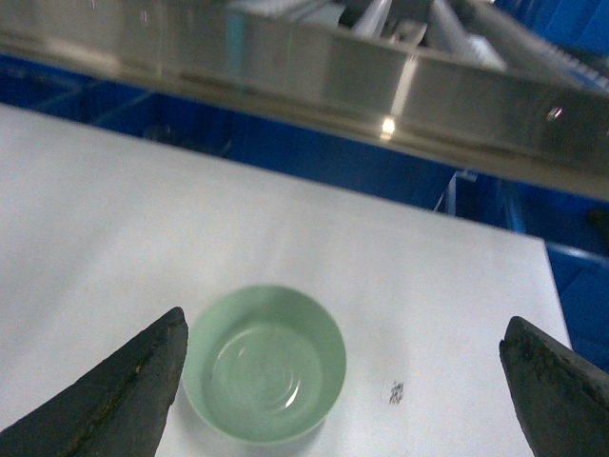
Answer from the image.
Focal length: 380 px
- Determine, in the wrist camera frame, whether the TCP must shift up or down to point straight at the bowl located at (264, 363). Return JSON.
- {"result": "down"}
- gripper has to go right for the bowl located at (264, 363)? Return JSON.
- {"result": false}
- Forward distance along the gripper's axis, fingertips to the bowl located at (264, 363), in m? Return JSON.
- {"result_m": 0.143}
